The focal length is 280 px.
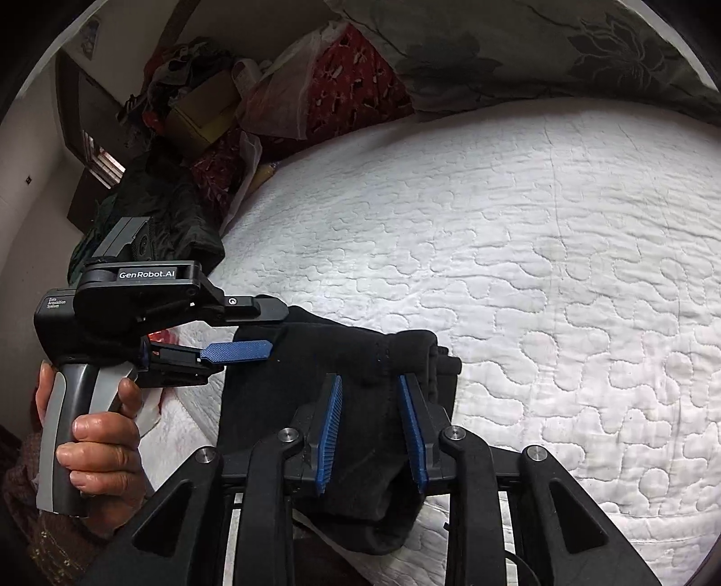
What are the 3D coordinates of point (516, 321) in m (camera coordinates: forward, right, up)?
(0.141, 0.084, -0.007)

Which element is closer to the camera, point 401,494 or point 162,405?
point 401,494

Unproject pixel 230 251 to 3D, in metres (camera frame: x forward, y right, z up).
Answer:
(0.483, -0.266, 0.112)

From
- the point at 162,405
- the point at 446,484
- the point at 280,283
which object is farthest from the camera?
the point at 162,405

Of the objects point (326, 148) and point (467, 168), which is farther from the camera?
point (326, 148)

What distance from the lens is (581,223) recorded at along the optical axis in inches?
5.44

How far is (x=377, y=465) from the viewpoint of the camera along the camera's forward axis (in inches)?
4.40

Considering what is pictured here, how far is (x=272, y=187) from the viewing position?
55.6 cm

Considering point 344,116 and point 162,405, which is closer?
point 162,405

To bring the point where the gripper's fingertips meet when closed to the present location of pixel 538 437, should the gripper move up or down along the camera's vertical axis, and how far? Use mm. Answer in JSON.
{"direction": "down", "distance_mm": 27}

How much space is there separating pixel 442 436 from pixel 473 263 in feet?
0.423

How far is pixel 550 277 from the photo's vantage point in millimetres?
138

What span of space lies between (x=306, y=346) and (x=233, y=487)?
0.107 m

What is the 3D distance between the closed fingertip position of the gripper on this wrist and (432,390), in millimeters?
30

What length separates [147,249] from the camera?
15.9 centimetres

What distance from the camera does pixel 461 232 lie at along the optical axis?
191 mm

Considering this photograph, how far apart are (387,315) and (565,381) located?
122mm

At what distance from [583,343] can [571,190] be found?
0.120 meters

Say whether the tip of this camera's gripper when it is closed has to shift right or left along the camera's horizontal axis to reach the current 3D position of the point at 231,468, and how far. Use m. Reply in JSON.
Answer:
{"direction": "left", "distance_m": 0.041}

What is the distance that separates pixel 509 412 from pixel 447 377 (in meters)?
0.039

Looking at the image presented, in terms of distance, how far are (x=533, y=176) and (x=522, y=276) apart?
0.102 m

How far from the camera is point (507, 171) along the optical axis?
19.7cm

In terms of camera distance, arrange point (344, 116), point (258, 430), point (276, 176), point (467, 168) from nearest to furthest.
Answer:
point (258, 430) < point (467, 168) < point (344, 116) < point (276, 176)

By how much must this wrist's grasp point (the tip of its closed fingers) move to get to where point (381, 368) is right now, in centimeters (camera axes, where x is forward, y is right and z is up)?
(0.5, 0.6, 0.7)

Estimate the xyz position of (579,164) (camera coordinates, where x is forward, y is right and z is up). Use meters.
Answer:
(0.156, 0.176, 0.120)

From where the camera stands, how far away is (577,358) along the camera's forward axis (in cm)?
11.3

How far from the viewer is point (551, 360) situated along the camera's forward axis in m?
0.121
